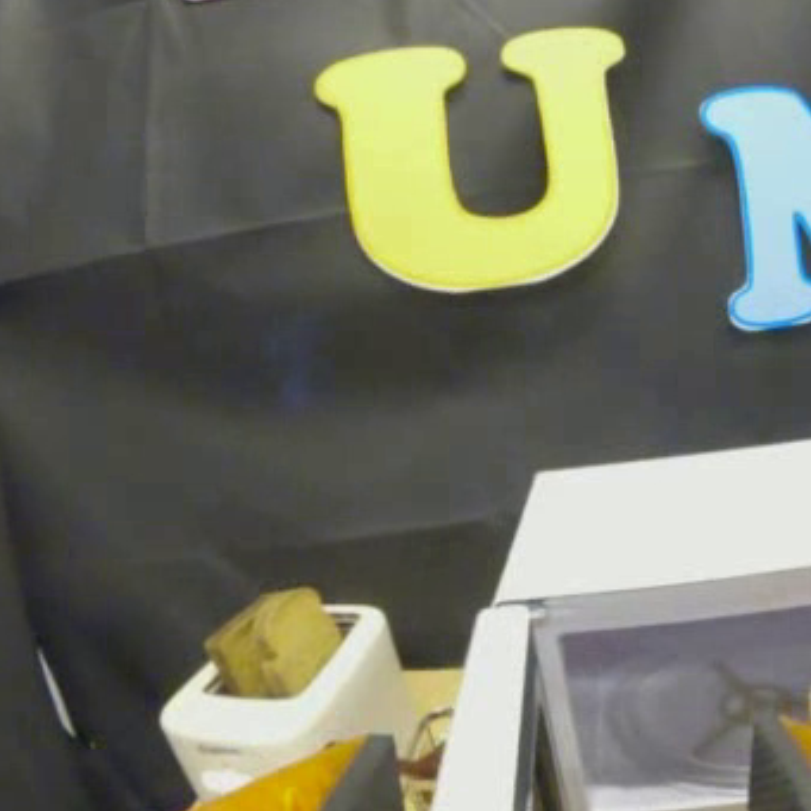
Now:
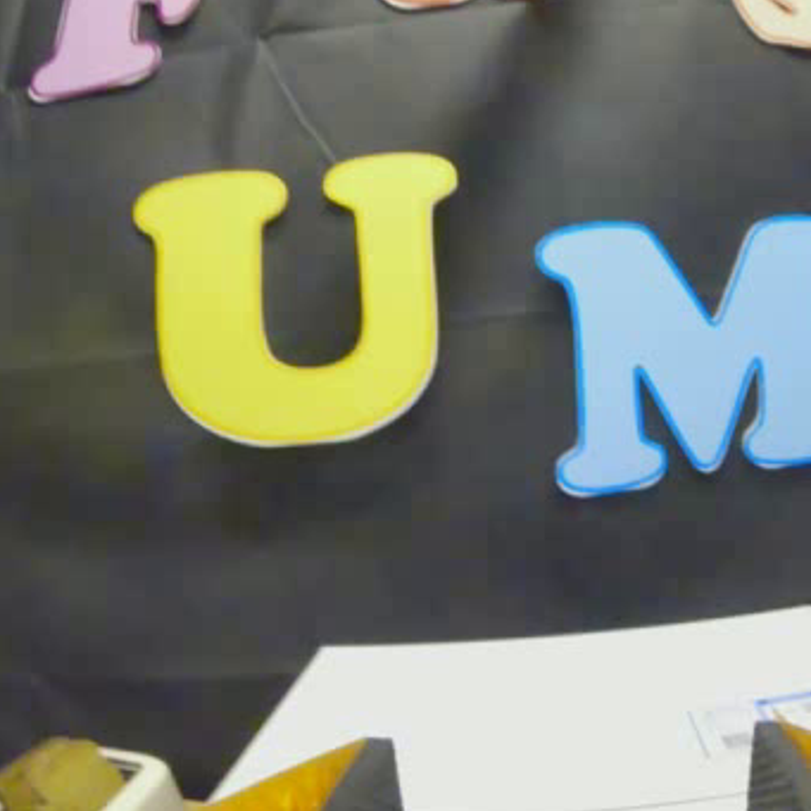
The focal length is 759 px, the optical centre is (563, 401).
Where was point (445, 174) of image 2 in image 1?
[614, 45]
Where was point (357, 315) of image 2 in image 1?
[543, 168]
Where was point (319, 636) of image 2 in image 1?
[524, 470]
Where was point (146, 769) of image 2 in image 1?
[363, 620]
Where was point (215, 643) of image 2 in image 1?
[406, 495]
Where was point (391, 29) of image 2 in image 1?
out of view
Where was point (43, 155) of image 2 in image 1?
[205, 47]
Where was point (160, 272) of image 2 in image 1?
[346, 139]
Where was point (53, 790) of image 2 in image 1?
[281, 642]
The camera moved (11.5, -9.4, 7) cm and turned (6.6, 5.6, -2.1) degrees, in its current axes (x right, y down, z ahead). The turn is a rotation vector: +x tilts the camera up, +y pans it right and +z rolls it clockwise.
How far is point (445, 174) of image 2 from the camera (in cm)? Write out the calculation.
Same point in image 1: (614, 45)
Lens distortion: too large to triangulate
Depth by eye ≈ 77.6 cm
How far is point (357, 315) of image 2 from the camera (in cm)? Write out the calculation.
Same point in image 1: (543, 168)
Lens distortion: too large to triangulate
Depth by eye ≈ 75.6 cm
